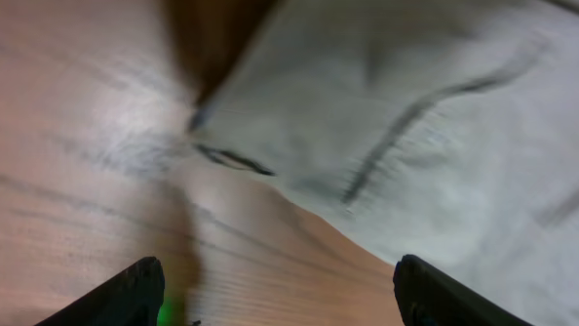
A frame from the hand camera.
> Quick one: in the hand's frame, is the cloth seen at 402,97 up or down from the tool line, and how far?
It's 2.3cm up.
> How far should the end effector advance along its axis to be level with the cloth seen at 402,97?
11.4cm forward.
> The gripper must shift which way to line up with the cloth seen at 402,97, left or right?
Right, I think.
